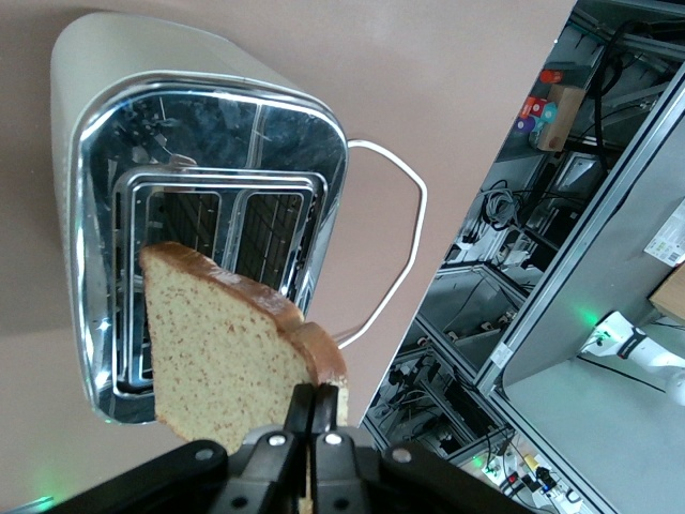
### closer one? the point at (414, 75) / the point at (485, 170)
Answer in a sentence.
For the point at (414, 75) versus the point at (485, 170), closer to the camera is the point at (414, 75).

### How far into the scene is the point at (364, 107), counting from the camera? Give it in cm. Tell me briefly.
The scene depth at the point at (364, 107) is 45.7 centimeters.

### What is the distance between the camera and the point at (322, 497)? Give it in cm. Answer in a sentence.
The point at (322, 497) lies at roughly 8.7 centimeters from the camera.

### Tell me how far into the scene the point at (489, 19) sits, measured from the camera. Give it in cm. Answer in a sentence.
Relative to the camera, the point at (489, 19) sits at a depth of 47.7 centimeters.

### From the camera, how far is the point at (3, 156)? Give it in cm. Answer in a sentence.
From the lens, the point at (3, 156) is about 31.0 centimeters away.

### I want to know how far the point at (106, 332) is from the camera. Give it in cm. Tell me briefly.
The point at (106, 332) sits 23.9 centimeters from the camera.

